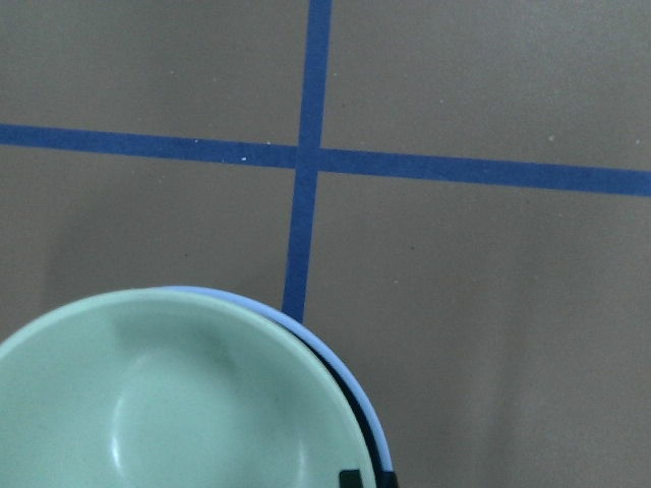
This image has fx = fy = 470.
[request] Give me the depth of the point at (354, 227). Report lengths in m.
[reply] Roughly 0.202 metres.
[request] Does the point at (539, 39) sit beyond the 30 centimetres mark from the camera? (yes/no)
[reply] No.
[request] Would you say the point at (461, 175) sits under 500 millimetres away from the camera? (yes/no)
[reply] Yes.
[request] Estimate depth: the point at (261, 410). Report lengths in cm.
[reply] Roughly 19.3 centimetres.
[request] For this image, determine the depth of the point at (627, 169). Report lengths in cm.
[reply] Roughly 18.6 centimetres.
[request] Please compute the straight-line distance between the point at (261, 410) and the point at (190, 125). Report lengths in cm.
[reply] Roughly 12.8 centimetres.
